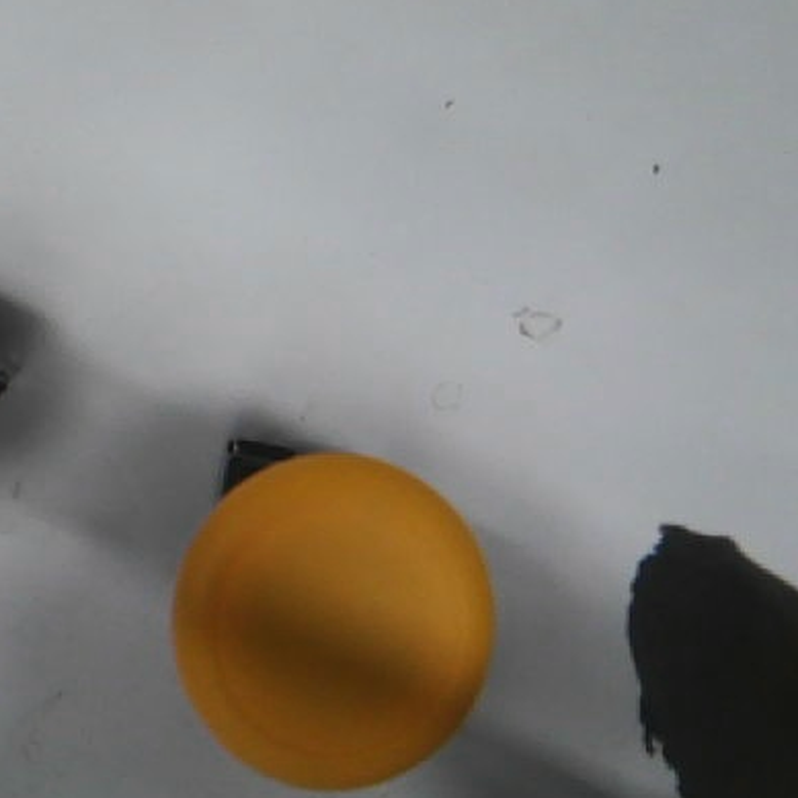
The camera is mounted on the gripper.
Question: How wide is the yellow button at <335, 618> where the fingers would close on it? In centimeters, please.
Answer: 3.8 centimeters

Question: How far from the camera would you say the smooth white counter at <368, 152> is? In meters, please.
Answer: 0.200 meters

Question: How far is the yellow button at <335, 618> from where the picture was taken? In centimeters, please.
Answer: 11.7 centimeters

